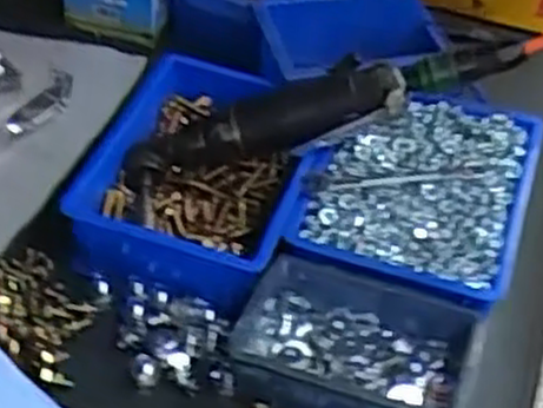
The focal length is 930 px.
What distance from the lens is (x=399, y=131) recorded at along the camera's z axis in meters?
0.71

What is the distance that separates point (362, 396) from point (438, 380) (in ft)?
0.22

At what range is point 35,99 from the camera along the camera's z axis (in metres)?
0.80

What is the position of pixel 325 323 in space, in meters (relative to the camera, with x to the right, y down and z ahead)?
(0.037, 0.081, 0.631)

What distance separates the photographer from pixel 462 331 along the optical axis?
2.012ft

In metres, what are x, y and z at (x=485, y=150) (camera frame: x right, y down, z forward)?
(0.158, -0.039, 0.707)

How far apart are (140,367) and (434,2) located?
53.6 cm

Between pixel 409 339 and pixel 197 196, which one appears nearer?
pixel 409 339

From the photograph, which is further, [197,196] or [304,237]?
[197,196]

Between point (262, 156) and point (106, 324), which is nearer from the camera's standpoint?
point (106, 324)

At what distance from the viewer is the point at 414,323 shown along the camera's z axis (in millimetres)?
626

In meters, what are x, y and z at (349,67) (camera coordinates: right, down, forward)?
(0.056, -0.099, 0.691)

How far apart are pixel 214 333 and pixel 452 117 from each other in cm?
25.7

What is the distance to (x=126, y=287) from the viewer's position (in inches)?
25.39

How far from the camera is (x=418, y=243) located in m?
0.64

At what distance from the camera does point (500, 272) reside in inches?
24.29

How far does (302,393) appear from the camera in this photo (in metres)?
0.57

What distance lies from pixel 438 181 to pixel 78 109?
0.31 meters

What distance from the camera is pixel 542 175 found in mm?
813

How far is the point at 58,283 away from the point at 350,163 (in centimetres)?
22.9

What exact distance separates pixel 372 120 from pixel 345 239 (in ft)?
0.32
